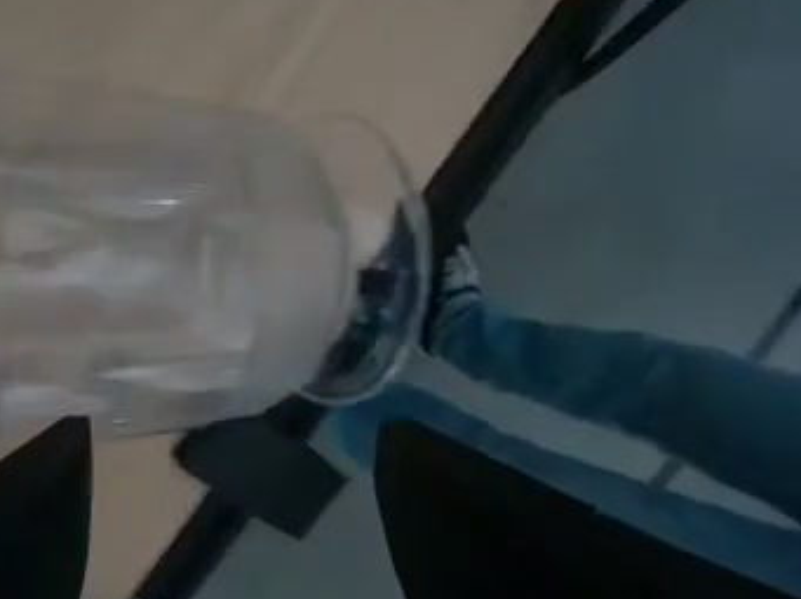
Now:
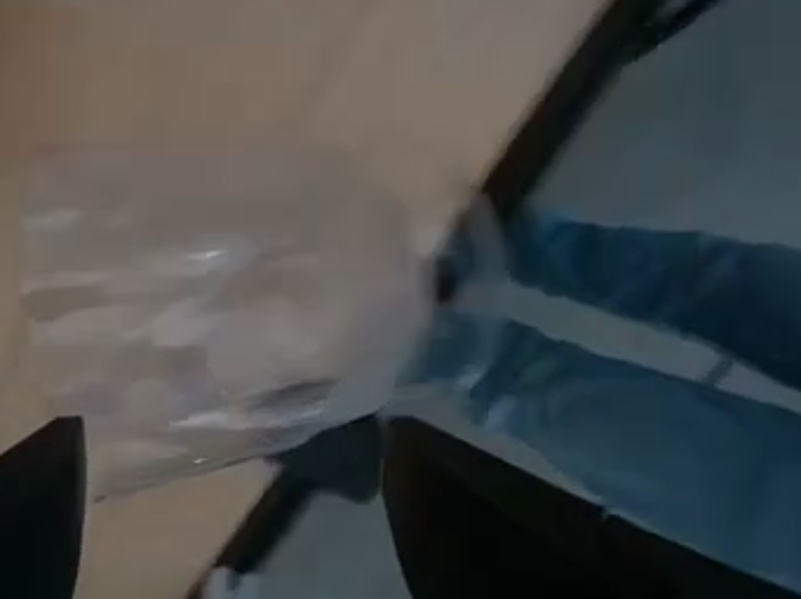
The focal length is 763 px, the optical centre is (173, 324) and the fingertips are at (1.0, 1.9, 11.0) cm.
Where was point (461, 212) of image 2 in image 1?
[401, 206]
